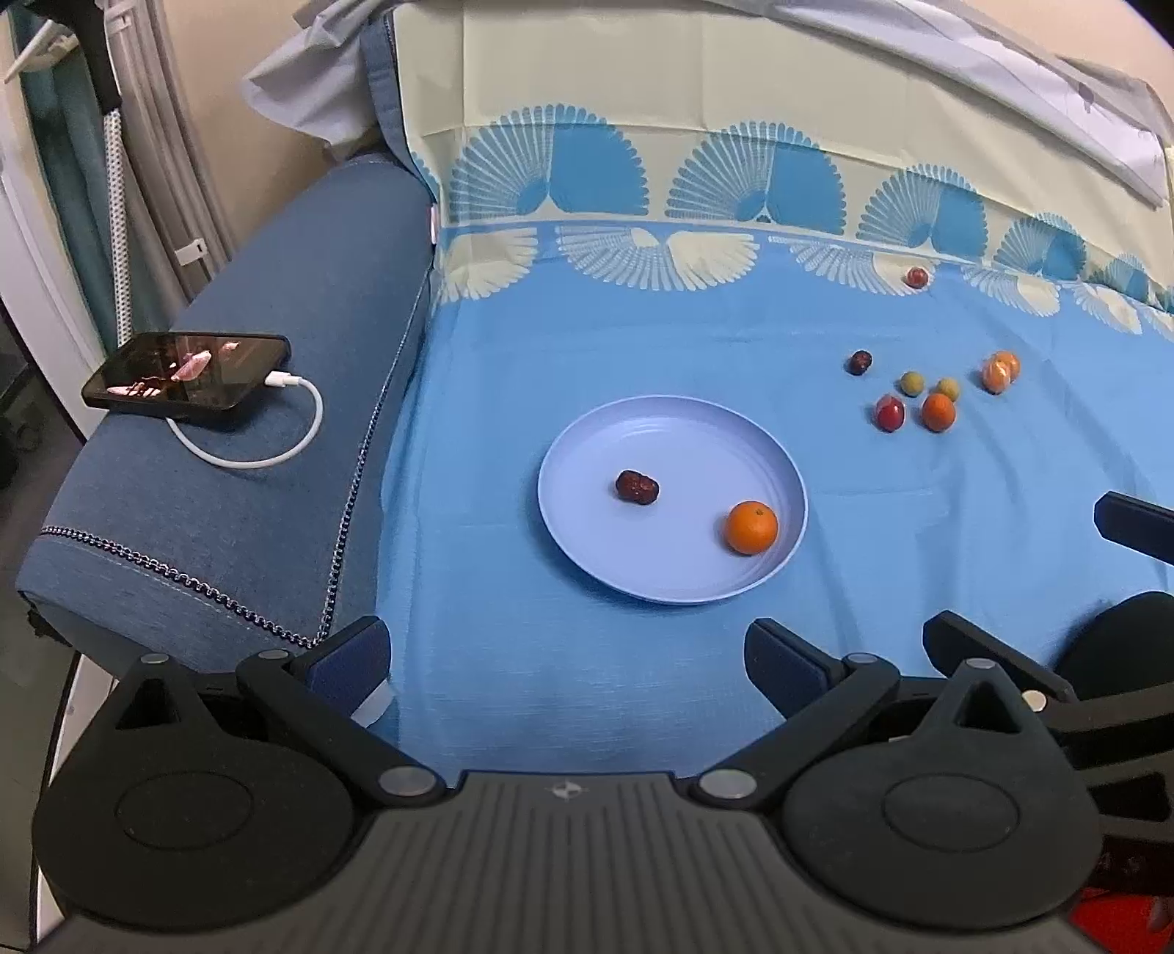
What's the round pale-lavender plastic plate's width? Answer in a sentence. The real width of the round pale-lavender plastic plate is roughly 19.8 cm.
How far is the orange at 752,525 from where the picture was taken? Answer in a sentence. The range from the camera to the orange at 752,525 is 36.0 cm.
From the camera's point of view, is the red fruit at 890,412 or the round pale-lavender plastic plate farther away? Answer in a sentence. Comparing the red fruit at 890,412 and the round pale-lavender plastic plate, the more distant object is the red fruit.
